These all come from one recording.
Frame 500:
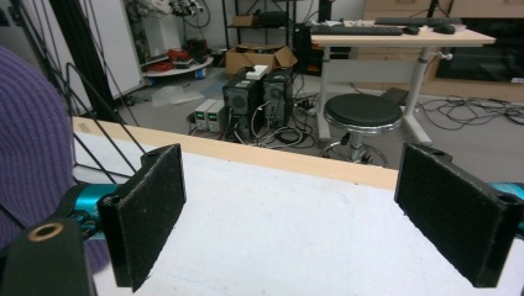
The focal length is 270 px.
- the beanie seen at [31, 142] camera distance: 0.7 feet
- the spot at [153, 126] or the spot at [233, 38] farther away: The spot at [233, 38]
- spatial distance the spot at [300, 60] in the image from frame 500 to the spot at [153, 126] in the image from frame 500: 5.4 feet
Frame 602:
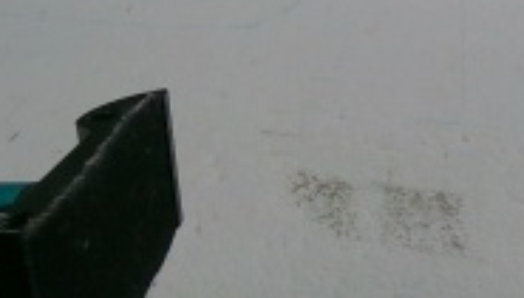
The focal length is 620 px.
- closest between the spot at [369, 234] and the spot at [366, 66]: The spot at [369, 234]
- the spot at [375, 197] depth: 0.6 feet
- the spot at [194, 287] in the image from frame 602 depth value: 0.5 feet
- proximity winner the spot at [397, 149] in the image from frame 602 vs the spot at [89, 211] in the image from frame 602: The spot at [89, 211] in the image from frame 602
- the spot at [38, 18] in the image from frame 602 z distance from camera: 0.9 feet
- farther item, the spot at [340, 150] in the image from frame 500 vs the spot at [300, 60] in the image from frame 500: The spot at [300, 60] in the image from frame 500
